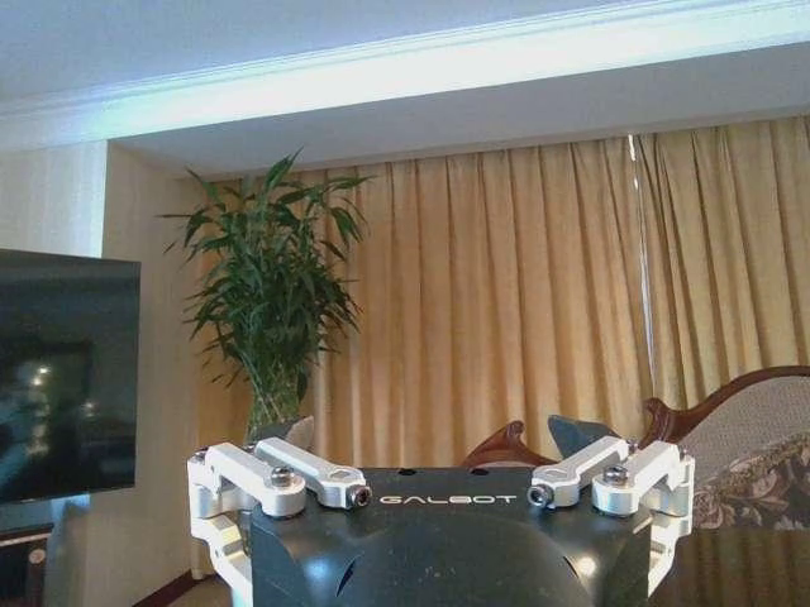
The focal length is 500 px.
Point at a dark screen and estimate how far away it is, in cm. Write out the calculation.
Location: (63, 373)
Endpoints: (70, 256), (70, 496)
Size in the image = 496 - 256 = 240 px
Actual size ≈ 93.5 cm
Depth = focal length · actual size / size in the image = 500 · 93.5 / 240 = 194.8 cm
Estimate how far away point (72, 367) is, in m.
1.94
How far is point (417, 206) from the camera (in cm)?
283.8
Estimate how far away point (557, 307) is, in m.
2.63
